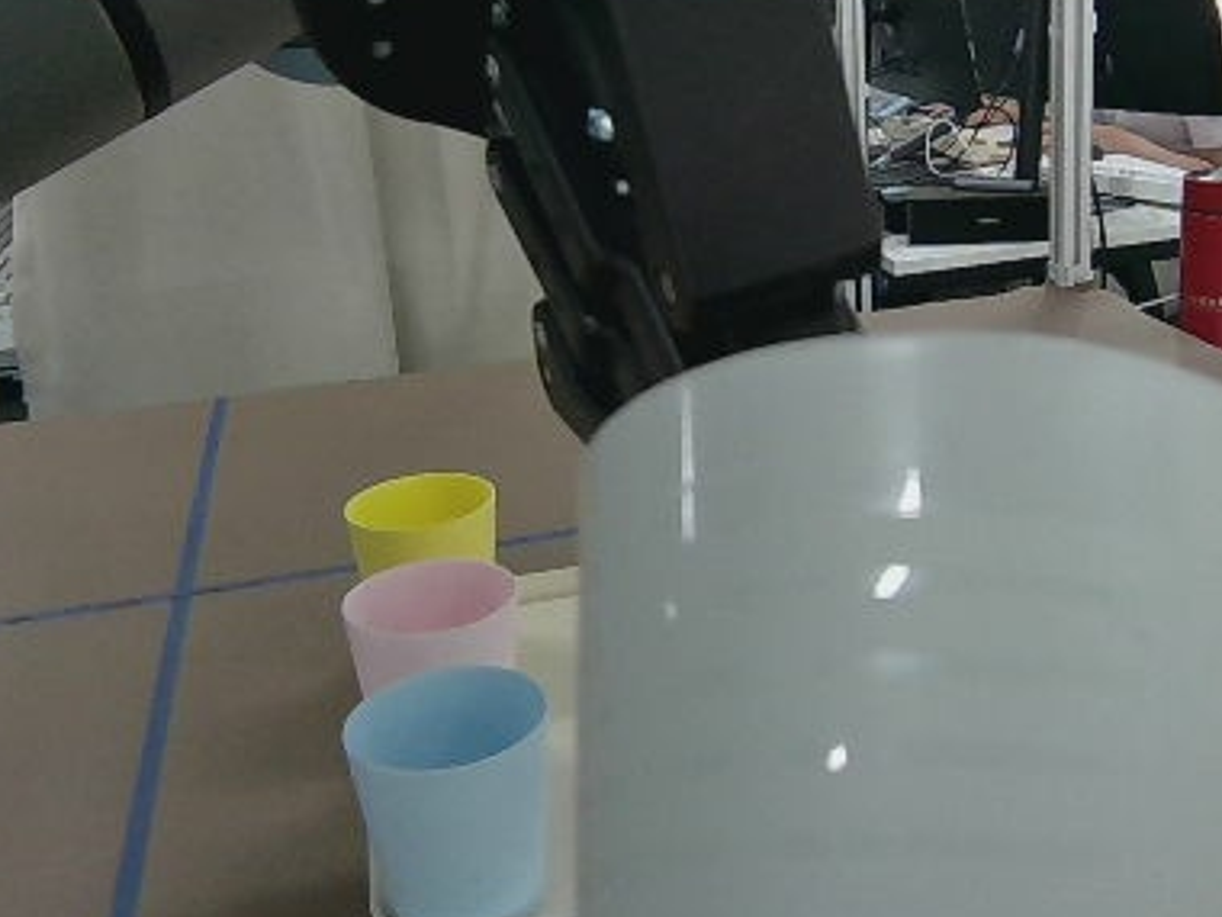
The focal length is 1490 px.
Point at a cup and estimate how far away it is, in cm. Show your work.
Position in the image: (467, 780)
Edges: (358, 799), (545, 799)
Size in the image = 545 - 358 = 187 px
Real size ≈ 6.8 cm
Distance = focal length * real size / size in the image = 1490 * 6.8 / 187 = 54.2 cm
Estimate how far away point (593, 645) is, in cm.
15.2
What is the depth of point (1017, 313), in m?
1.361
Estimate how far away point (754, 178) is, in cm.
19.6
